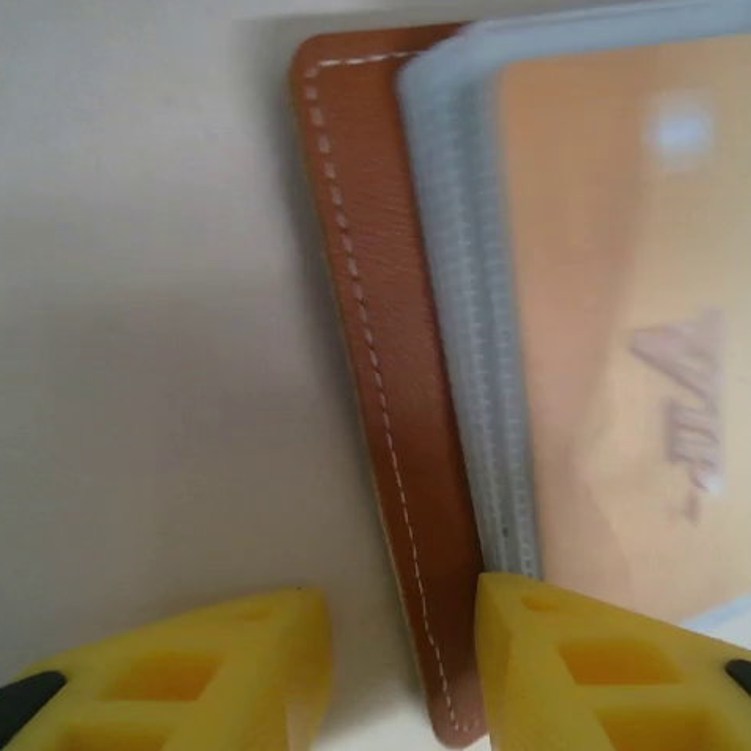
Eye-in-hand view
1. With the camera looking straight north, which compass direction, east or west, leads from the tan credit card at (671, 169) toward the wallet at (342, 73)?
west
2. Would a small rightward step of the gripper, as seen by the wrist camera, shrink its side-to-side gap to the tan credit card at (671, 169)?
yes
